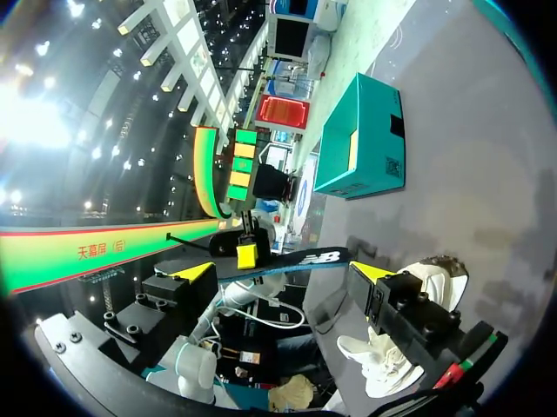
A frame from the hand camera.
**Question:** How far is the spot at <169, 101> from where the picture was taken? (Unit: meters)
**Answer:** about 5.009 meters

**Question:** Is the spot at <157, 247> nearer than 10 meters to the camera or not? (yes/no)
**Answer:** yes

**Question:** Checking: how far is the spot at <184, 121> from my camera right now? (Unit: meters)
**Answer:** about 6.140 meters

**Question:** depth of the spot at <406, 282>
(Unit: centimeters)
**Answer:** about 6.1 centimeters

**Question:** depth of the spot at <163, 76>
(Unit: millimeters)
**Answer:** about 4263 millimeters

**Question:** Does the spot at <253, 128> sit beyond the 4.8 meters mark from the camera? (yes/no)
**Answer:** yes

